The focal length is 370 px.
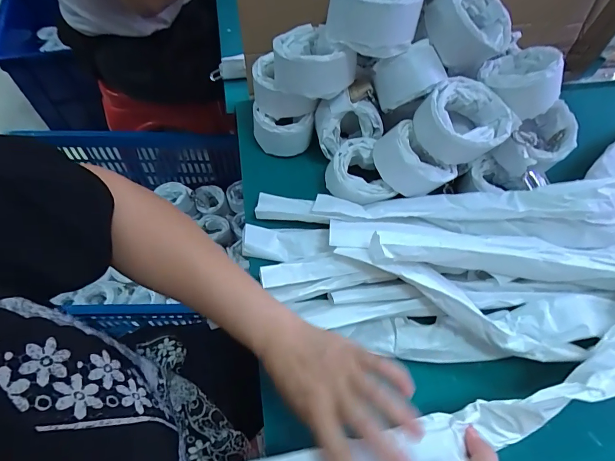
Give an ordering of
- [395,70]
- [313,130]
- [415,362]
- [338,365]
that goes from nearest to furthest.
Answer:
[338,365], [415,362], [395,70], [313,130]

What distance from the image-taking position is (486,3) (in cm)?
44.9

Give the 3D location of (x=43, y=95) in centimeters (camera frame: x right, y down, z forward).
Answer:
(-99.0, -50.7, 138.5)

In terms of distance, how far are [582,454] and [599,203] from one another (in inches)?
10.56

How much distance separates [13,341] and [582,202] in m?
0.522

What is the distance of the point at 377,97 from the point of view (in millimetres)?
475

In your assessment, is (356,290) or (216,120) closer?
(356,290)

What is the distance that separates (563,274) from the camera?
0.407 metres

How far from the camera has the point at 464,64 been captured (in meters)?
0.463

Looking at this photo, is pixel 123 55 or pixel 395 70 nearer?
pixel 395 70

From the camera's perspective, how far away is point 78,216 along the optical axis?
0.883 ft

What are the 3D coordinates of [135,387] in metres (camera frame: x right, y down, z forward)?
(-0.116, 0.106, 0.250)

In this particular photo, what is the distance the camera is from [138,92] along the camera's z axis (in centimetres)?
92.5

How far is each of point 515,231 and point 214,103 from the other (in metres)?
0.808

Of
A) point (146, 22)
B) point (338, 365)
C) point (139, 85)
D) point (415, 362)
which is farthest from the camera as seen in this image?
point (139, 85)

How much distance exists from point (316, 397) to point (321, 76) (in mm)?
339

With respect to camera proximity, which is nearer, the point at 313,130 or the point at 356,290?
the point at 356,290

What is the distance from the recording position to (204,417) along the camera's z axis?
433mm

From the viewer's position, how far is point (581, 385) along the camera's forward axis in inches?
12.48

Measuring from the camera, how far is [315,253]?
0.444m

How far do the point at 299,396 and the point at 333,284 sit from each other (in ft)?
0.465

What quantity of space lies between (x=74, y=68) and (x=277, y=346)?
4.179ft

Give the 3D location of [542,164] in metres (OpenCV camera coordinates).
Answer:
(0.295, -0.083, 0.464)
